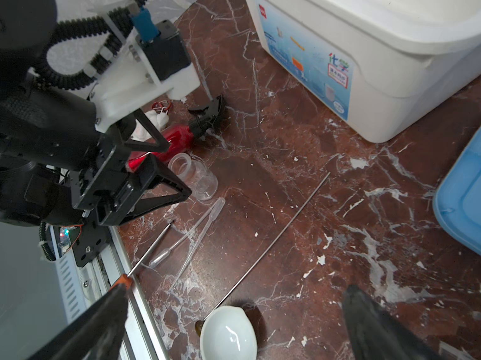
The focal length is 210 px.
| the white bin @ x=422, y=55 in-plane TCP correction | Right by 123 millimetres, up by 88 millimetres |
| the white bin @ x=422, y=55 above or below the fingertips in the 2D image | Above |
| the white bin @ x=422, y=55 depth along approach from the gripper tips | 90 millimetres |
